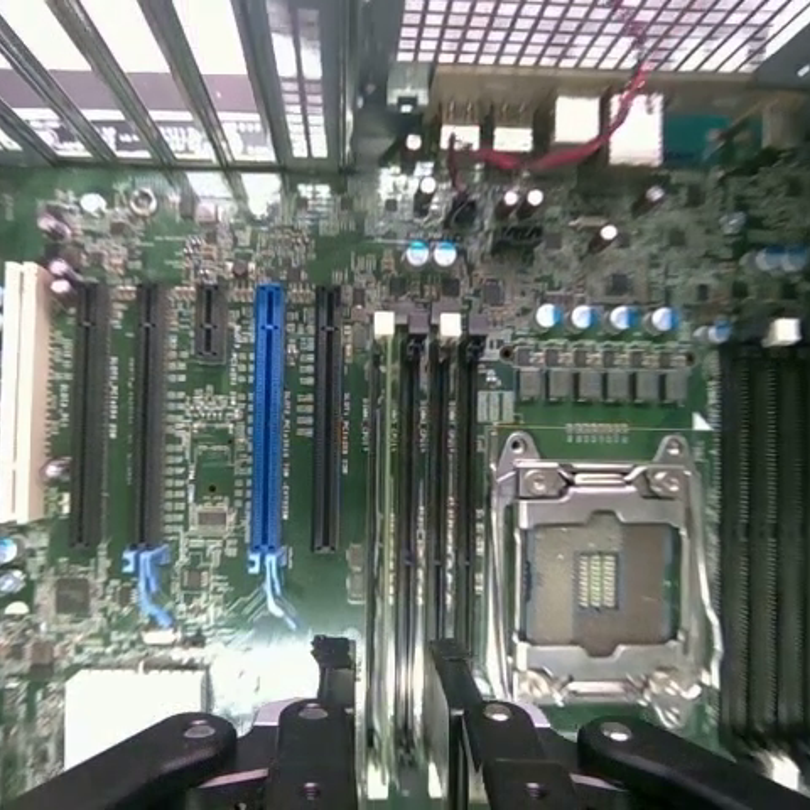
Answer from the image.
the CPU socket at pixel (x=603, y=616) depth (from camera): 23.1 centimetres
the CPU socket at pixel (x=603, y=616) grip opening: 7.9 centimetres
